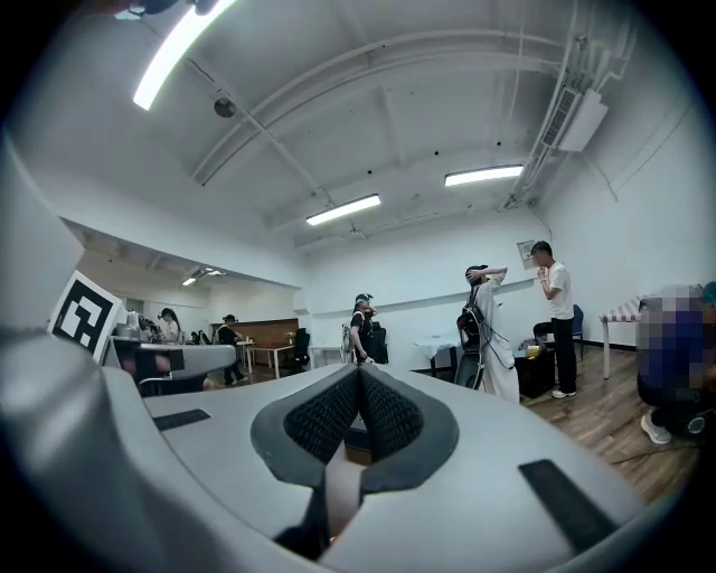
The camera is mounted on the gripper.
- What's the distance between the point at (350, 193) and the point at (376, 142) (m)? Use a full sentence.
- The distance of the point at (350, 193) from the point at (376, 142) is about 1.12 m.
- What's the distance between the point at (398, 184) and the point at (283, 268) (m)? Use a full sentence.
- The distance of the point at (398, 184) from the point at (283, 268) is about 3.17 m.
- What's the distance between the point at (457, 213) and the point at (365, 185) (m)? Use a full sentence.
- The distance of the point at (457, 213) from the point at (365, 185) is about 2.25 m.
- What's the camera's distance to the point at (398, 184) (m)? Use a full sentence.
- The estimated depth of the point at (398, 184) from the camera is 2.94 m.
